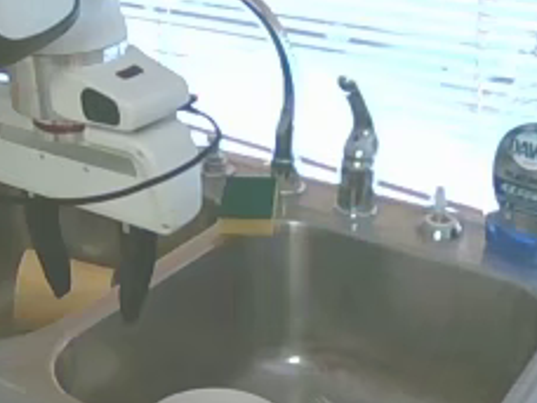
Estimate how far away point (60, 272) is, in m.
0.763
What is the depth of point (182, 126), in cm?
64.2
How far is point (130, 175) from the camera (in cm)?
64.0
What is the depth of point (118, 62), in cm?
63.7
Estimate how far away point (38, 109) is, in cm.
63.3
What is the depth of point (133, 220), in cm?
65.6
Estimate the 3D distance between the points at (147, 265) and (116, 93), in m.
0.148
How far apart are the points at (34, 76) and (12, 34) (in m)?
0.086
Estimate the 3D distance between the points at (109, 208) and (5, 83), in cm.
13.4
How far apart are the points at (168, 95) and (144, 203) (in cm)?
7.7
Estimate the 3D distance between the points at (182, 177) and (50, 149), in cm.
11.4
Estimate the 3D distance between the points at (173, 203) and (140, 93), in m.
0.079
